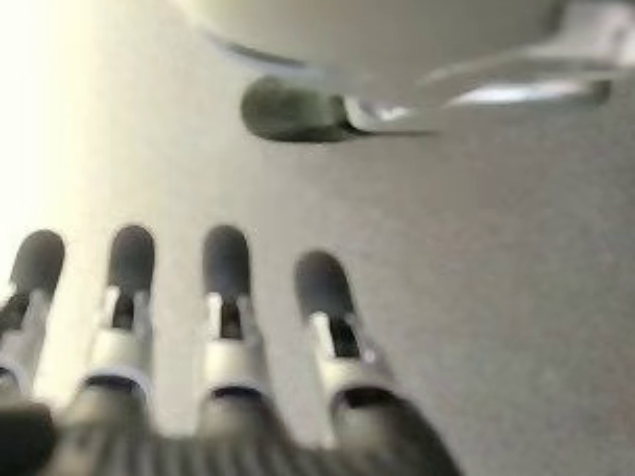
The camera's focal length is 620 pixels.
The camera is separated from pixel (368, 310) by 23.8 inches.
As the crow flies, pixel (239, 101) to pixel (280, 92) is 1.7 inches.
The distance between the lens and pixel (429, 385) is 24.4 inches.
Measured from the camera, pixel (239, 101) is 22.7 inches away.
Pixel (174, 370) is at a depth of 24.1 inches.
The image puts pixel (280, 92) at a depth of 22.1 inches.
